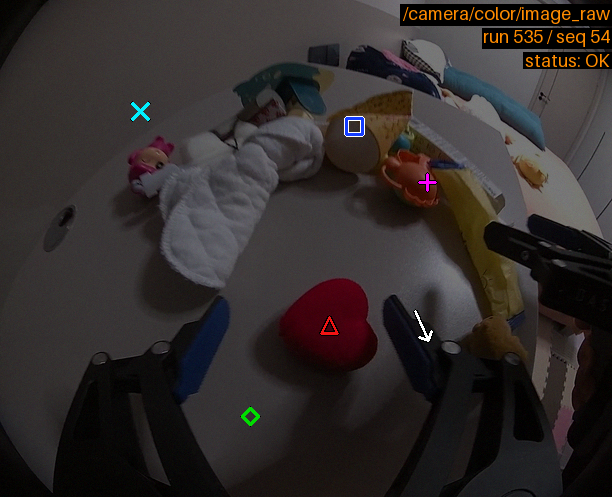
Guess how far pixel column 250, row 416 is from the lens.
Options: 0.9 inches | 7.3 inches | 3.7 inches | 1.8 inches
3.7 inches
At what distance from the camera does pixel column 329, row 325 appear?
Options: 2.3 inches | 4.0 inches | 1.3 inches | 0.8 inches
4.0 inches
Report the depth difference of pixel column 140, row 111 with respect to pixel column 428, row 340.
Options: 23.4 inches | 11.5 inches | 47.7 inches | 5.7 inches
5.7 inches
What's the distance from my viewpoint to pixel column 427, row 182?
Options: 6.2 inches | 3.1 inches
6.2 inches
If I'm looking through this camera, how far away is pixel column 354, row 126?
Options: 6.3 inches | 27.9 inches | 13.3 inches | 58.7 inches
6.3 inches
